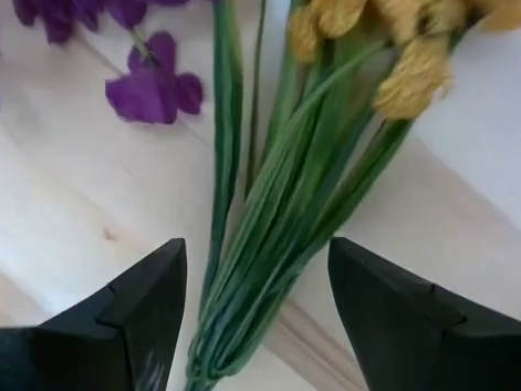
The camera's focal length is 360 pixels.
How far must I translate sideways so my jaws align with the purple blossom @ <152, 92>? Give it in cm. 3.4 to the left
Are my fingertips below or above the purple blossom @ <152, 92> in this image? Below.
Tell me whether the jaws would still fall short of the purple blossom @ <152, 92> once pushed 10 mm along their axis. Yes.
